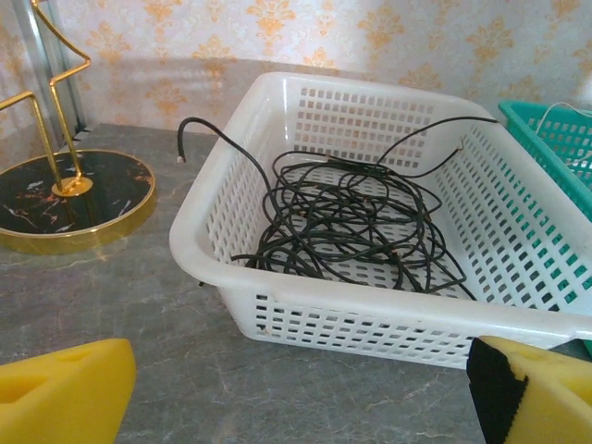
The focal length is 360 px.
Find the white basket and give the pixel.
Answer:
(370, 319)

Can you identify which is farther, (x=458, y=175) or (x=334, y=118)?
(x=334, y=118)

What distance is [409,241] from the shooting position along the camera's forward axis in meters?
0.362

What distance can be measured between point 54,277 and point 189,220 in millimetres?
167

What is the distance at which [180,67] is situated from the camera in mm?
503

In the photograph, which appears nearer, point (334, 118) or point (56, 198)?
point (56, 198)

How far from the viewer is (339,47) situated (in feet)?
1.573

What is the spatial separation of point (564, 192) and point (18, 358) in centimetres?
42.9

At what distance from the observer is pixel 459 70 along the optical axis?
49.0 cm

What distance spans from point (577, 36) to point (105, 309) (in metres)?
0.617

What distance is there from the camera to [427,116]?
44.4 centimetres

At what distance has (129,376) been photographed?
0.097m

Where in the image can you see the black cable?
[351,222]

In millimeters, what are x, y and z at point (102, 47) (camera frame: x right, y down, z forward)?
(-258, -238, 490)

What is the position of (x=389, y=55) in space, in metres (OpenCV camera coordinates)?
(0.131, -0.224, 0.482)

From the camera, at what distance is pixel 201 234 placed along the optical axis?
20.7 cm

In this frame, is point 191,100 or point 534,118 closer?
point 534,118

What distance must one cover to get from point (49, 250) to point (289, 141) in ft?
0.943

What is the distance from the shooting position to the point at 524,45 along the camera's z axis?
0.468m
